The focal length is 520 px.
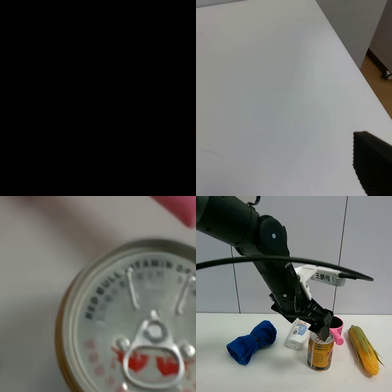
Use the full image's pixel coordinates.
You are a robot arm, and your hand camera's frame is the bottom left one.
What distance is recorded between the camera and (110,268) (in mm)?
162

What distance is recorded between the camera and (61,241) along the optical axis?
244 mm

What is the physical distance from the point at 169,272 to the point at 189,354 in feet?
0.086

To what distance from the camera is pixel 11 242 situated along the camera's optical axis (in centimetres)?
24.2

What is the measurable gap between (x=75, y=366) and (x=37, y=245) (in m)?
0.101

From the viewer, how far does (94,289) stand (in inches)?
6.31

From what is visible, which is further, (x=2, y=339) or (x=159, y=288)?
(x=2, y=339)

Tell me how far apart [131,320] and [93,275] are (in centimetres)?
1.8

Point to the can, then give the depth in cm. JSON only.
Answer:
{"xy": [151, 334], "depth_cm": 15.8}

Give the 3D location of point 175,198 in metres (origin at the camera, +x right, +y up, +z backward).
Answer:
(0.027, 0.033, -0.182)

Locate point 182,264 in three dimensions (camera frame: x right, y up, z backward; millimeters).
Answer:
(26, 9, -161)

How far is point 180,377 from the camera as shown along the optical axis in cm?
15.6

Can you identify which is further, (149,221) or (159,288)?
(149,221)

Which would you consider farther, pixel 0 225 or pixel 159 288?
pixel 0 225

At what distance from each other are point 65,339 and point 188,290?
0.041 metres

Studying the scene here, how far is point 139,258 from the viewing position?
0.162m

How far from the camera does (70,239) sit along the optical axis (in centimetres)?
24.4

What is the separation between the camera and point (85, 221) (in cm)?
24.7
